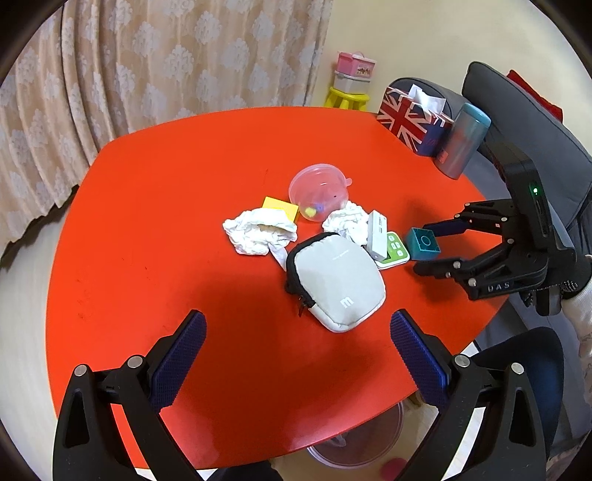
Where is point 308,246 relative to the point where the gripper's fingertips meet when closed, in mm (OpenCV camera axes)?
(8, -38, 49)

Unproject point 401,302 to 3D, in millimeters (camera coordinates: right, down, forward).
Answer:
(97, 49, 197)

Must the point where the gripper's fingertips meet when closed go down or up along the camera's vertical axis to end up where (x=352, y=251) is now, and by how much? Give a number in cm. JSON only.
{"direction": "up", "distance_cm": 3.4}

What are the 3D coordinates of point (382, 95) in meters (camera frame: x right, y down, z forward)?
(0.598, -1.115, 1.276)

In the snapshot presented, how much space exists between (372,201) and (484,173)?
0.637 metres

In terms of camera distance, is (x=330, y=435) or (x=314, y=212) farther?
(x=314, y=212)

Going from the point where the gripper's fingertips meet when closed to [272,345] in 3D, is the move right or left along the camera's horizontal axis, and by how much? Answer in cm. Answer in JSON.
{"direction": "left", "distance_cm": 1.9}

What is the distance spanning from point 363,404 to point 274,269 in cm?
13.6

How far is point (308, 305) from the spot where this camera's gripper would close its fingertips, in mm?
24

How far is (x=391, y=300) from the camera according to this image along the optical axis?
197 mm

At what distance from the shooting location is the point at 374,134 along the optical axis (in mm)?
408

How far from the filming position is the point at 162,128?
0.333 meters

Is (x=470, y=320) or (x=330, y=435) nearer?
(x=330, y=435)

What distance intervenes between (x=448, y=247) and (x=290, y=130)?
313 millimetres

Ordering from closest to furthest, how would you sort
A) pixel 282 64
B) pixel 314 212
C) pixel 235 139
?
pixel 314 212
pixel 235 139
pixel 282 64

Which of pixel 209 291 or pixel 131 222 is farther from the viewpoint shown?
pixel 131 222

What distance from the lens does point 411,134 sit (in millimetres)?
382

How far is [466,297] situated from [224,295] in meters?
0.260

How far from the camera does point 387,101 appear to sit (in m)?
0.414

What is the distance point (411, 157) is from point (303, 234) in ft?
1.023

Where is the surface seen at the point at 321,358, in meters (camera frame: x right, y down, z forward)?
(0.018, 0.082, 0.159)

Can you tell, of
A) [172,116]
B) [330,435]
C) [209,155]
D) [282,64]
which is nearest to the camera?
[330,435]

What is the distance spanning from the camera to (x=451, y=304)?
0.202m

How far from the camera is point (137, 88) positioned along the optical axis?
0.570 metres

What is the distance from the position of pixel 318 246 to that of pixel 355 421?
14.3cm

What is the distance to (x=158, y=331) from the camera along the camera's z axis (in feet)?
0.491

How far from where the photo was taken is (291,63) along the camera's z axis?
943mm
